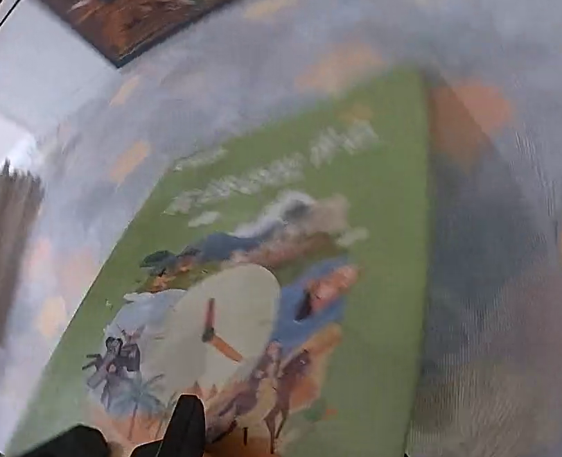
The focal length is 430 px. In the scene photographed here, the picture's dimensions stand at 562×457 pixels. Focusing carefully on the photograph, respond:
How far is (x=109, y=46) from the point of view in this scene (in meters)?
0.469

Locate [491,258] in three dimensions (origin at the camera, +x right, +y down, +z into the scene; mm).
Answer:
(78, 9, 146)

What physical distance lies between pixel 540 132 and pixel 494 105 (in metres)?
0.026

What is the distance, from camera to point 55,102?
599 millimetres

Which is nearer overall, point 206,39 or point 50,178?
point 206,39

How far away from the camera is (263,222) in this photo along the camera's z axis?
0.152m

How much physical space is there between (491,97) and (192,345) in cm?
16.5

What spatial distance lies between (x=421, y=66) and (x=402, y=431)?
18.8 centimetres

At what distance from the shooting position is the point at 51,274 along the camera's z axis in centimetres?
34.7

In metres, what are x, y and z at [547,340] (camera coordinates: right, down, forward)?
(0.091, 0.034, 0.122)

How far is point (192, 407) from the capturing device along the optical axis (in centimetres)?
9.7

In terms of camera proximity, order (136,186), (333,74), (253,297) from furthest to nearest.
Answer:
(136,186), (333,74), (253,297)

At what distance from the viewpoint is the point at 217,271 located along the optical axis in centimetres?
14.9

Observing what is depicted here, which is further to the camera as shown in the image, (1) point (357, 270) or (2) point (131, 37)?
(2) point (131, 37)

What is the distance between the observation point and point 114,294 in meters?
0.178

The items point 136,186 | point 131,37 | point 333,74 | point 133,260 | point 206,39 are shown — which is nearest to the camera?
point 133,260

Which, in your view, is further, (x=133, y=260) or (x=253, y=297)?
(x=133, y=260)

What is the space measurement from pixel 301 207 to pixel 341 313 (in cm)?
5.0

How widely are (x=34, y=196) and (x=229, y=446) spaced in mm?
482

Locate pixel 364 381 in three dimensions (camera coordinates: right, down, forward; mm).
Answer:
(18, 32, 87)

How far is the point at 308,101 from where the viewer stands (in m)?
0.244

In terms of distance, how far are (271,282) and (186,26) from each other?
1.322ft

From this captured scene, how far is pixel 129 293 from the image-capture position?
0.171 m
